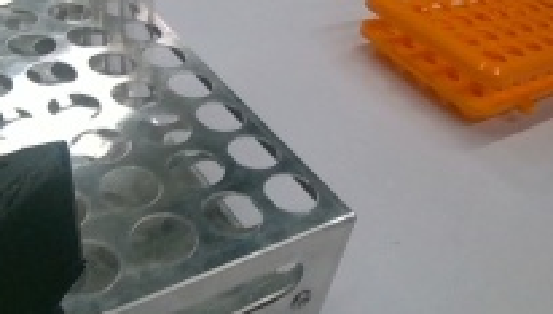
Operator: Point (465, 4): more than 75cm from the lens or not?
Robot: nope
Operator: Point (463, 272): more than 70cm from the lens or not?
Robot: nope
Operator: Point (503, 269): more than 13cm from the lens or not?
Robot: yep
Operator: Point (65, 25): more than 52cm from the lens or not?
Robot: nope
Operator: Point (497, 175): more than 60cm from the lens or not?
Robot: nope
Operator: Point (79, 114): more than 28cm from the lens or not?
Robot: nope
